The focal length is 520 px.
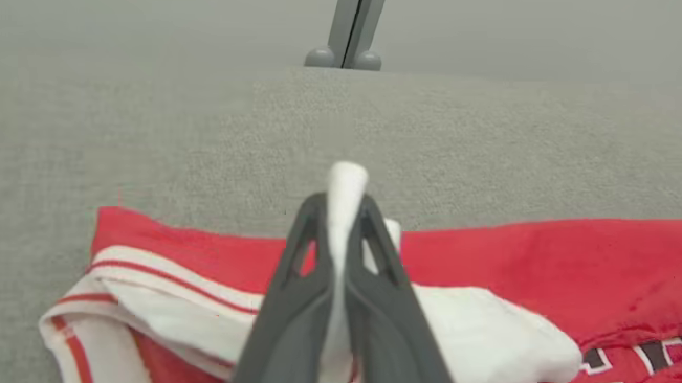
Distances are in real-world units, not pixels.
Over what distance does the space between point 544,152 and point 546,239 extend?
0.369 ft

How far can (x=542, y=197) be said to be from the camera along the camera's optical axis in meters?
0.293

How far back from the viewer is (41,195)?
221 mm

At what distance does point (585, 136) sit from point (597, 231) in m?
0.144

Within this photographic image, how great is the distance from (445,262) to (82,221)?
6.10 inches

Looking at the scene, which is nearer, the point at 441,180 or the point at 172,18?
the point at 441,180

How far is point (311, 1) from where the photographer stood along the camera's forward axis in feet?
2.113

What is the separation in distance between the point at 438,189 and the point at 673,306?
122 millimetres

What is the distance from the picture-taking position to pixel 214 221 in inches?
8.98

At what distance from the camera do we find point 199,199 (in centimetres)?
23.8

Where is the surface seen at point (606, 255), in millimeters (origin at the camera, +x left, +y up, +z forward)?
(-126, -31, 241)

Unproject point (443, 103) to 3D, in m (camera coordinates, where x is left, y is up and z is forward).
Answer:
(-0.076, 0.065, 0.375)

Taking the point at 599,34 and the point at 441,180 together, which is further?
the point at 599,34

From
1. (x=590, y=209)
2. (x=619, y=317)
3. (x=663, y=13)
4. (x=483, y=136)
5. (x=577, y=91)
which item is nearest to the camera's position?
(x=619, y=317)

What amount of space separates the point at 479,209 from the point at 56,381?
202 mm

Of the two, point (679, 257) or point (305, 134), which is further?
point (305, 134)

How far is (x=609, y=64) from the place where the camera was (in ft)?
2.752

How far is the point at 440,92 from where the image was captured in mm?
388

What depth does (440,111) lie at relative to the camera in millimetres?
360

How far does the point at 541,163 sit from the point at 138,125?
0.242 meters

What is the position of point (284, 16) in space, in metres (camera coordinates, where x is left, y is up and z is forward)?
(0.072, 0.223, 0.646)

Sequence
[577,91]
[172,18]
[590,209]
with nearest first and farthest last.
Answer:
[590,209]
[577,91]
[172,18]

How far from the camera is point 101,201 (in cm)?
22.5
